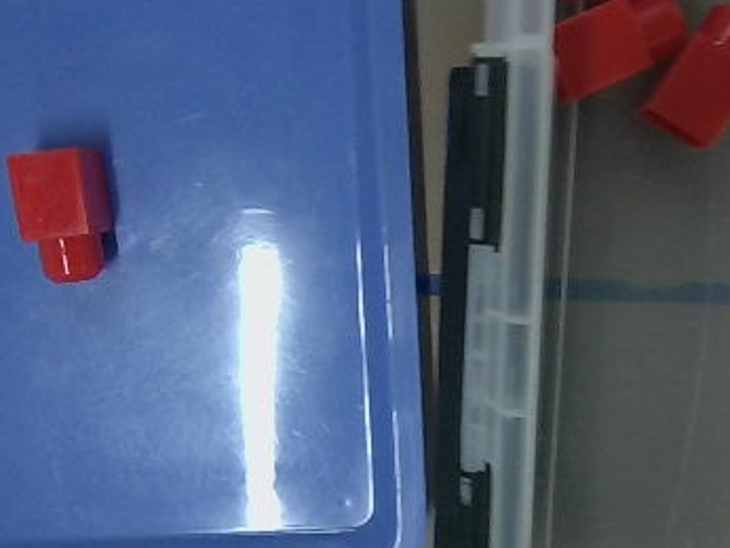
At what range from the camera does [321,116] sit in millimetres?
447

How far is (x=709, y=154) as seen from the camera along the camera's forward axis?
434 millimetres

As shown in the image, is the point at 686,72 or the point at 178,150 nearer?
the point at 686,72

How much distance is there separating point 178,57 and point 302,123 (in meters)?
0.06

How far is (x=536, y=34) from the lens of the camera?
0.27m

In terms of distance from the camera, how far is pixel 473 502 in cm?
28.6

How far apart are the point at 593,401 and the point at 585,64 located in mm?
153

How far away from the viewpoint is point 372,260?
0.45 metres

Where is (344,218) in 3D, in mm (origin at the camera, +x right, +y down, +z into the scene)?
(-9, -25, 450)

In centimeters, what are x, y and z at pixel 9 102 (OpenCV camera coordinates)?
(-16.0, -7.7, 45.6)

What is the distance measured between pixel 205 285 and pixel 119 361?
0.180 feet

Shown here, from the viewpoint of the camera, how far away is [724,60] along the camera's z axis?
39.7 centimetres

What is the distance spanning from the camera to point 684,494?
448mm

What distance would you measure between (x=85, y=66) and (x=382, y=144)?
0.14 metres

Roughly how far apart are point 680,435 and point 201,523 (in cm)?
23.0

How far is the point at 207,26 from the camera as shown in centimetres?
44.7

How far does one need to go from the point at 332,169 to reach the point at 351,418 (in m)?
0.12

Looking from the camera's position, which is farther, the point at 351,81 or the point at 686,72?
the point at 351,81

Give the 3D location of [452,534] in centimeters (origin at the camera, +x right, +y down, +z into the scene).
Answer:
(2.7, 8.1, 29.9)

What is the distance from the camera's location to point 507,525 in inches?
11.10

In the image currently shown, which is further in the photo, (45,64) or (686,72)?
(45,64)
